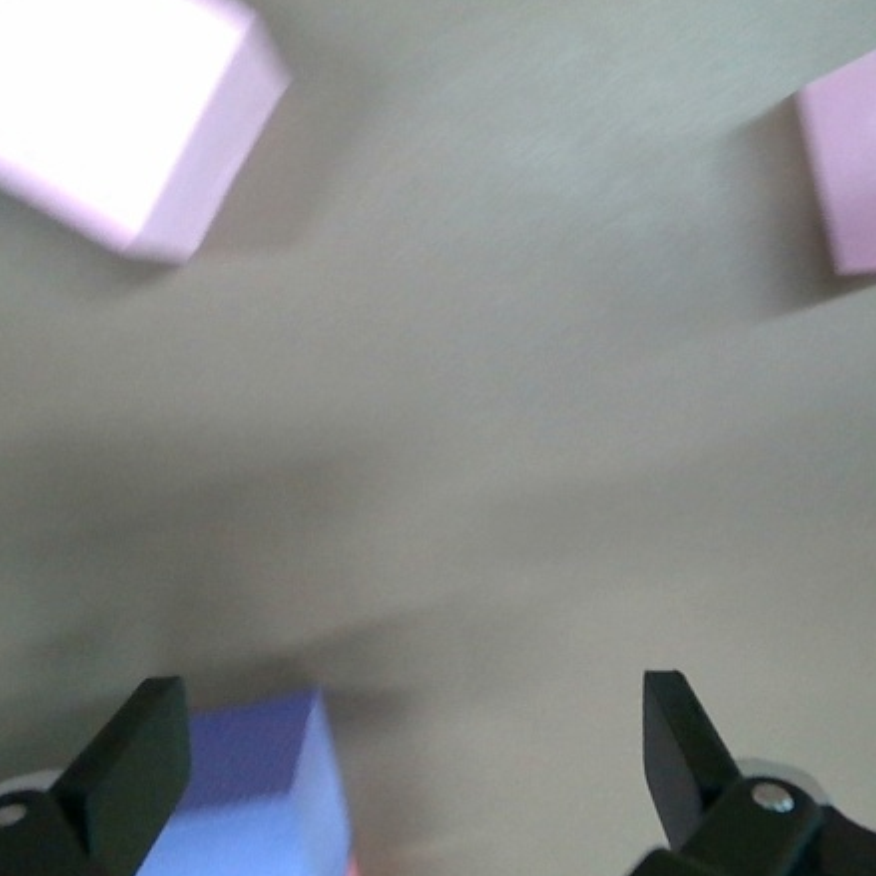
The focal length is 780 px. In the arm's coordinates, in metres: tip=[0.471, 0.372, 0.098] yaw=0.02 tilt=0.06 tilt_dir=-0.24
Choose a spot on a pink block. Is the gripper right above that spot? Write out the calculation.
Pink block: pixel (96, 82)
Where the gripper would land: (416, 542)
Error right in the image ~ -0.074 m
Error up in the image ~ 0.134 m
Image right, in the arm's axes = (cos(yaw), sin(yaw)) = (cos(0.02), sin(0.02)) = (1.000, 0.020)
Image up, in the arm's axes = (-sin(yaw), cos(yaw)) = (-0.020, 1.000)
Move = error right * image right + error up * image up = -0.074 * (1.000, 0.020) + 0.134 * (-0.020, 1.000) = (-0.077, 0.133) m
Target = tip + move = (0.471, 0.372) + (-0.077, 0.133) = (0.394, 0.505) m
Distance to move = sqrt((-0.077)**2 + 0.133**2) = 0.154 m
Lined up (within 0.02 m)? 0.154 >= 0.02, so no
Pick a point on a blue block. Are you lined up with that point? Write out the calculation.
Blue block: pixel (260, 817)
Where the gripper would land: (416, 542)
Error right in the image ~ -0.043 m
Error up in the image ~ -0.057 m
Image right, in the arm's axes = (cos(yaw), sin(yaw)) = (cos(0.02), sin(0.02)) = (1.000, 0.020)
Image up, in the arm's axes = (-sin(yaw), cos(yaw)) = (-0.020, 1.000)
Move = error right * image right + error up * image up = -0.043 * (1.000, 0.020) + (-0.057) * (-0.020, 1.000) = (-0.042, -0.058) m
Target = tip + move = (0.471, 0.372) + (-0.042, -0.058) = (0.429, 0.314) m
Distance to move = sqrt((-0.042)**2 + (-0.058)**2) = 0.072 m
Lined up (within 0.02 m)? 0.072 >= 0.02, so no
